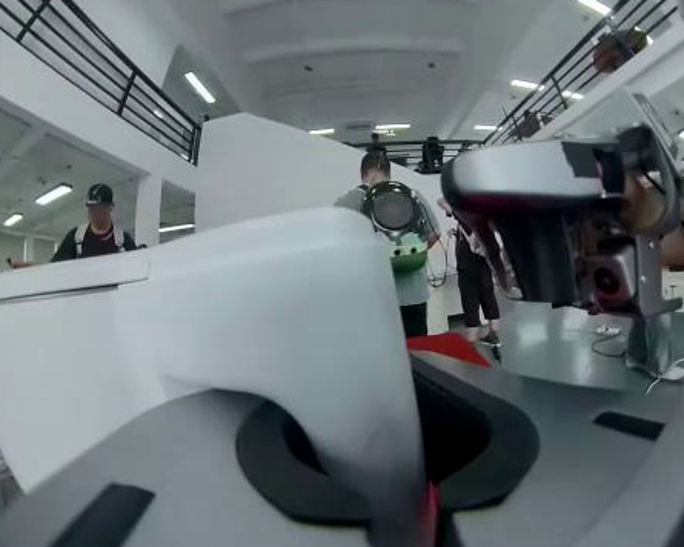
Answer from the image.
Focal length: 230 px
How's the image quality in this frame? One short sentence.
It's a bit soft and blurry, with wide-angle distortion.
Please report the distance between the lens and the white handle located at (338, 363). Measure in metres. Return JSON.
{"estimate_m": 0.07}
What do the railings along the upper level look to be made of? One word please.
Metal
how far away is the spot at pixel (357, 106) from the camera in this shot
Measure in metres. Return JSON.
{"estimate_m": 4.76}
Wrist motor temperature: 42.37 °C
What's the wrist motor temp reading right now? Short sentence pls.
The wrist motor temperature reads 42.37 °C.
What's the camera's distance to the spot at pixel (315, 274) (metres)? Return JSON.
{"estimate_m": 0.06}
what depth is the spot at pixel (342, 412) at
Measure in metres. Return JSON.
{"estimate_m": 0.07}
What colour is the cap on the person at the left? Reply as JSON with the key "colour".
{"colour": "black"}
